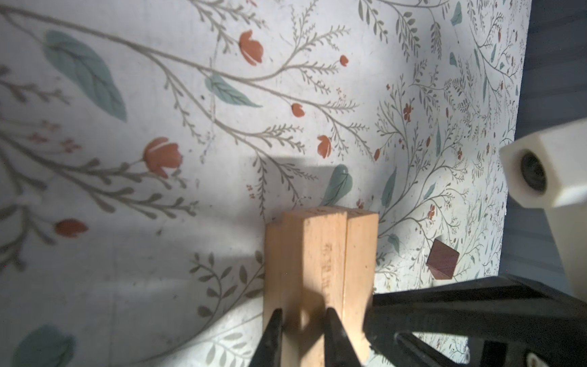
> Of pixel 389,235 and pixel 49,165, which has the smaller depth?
pixel 49,165
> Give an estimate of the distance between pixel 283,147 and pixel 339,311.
around 0.075m
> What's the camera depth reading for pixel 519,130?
around 0.490m
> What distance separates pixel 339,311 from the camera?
around 0.100m
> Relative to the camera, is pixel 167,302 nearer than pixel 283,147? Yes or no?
yes
